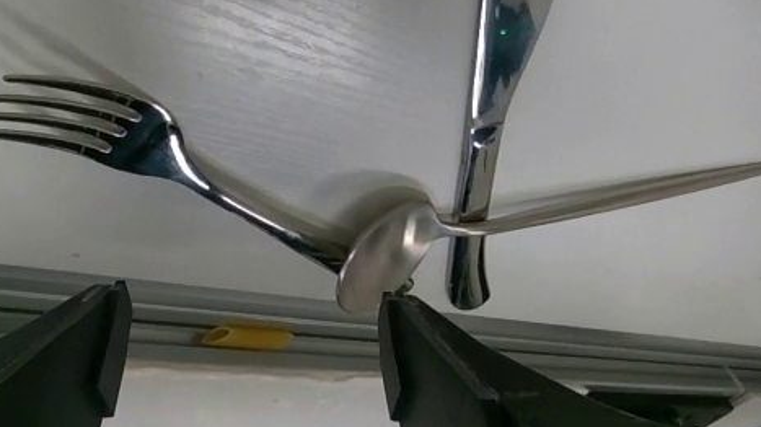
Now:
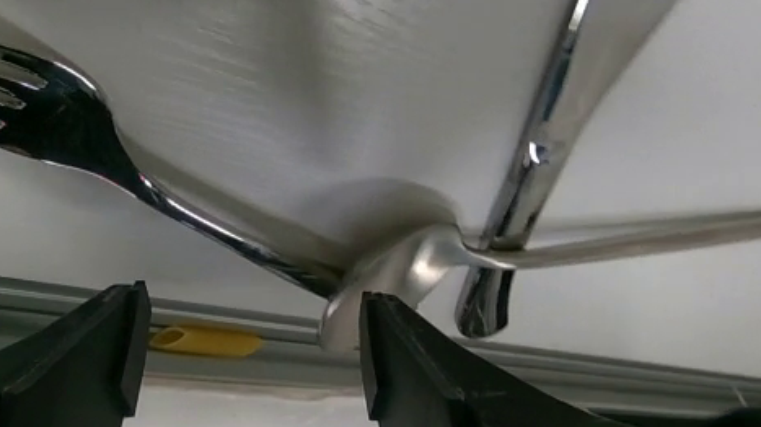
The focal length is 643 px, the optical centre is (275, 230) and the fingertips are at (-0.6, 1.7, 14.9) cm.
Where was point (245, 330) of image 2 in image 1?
[279, 326]
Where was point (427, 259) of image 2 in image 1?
[413, 234]
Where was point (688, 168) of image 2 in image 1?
[595, 141]
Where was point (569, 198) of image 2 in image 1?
[512, 175]
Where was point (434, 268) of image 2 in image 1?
[420, 241]
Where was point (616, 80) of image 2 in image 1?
[523, 72]
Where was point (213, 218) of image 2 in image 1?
[254, 210]
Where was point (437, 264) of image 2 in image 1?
[422, 238]
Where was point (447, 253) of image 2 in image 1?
[427, 227]
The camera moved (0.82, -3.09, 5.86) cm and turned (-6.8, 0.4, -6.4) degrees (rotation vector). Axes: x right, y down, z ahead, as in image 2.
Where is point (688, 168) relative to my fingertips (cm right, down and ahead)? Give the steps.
Match in image 1: (595, 141)
Lens distortion: small
Without the rotation = (595, 141) rotated by (6.8, -0.4, 6.4) degrees = (608, 99)
Shift in x = 608 - 688 = -80 px
Pixels from centre = 608 - 275 = 333 px
Depth = (focal length · move right - pixels from centre · move ahead) / shift = (643 · 0.82 - 333 · 5.86) / (-80) = (527.26 - 1951.38) / (-80) = -1424.12 / (-80) = 17.8 cm
Right of the camera ≈ 11.6 cm
Down from the camera ≈ -1.7 cm
Offset = (right, down, depth) - fingertips = (11.6, -1.7, 17.8) - (-0.6, 1.7, 14.9) = (12.2, -3.4, 2.9) cm
Between the fingers? no
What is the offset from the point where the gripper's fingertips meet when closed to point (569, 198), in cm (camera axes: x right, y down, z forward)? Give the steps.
Match in image 1: (512, 175)
Lens distortion: small
Without the rotation = (512, 175) rotated by (6.8, -0.4, 6.4) degrees = (519, 124)
Shift in y = 124 - 198 = -74 px
Pixels from centre = 124 - 230 = -106 px
Depth = (focal length · move down - pixels from centre · move ahead) / shift = (643 · (-3.09) - (-106) · 5.86) / (-74) = (-1986.87 - (-621.16)) / (-74) = -1365.71 / (-74) = 18.5 cm
Right of the camera = (x - centre x) · depth / focal length = (569 - 275) · 18.5 / 643 = 8.5 cm
Down from the camera = (y - centre y) · depth / focal length = (198 - 230) · 18.5 / 643 = -0.9 cm
Offset = (right, down, depth) - fingertips = (8.5, -0.9, 18.5) - (-0.6, 1.7, 14.9) = (9.1, -2.6, 3.6) cm
Between the fingers? no
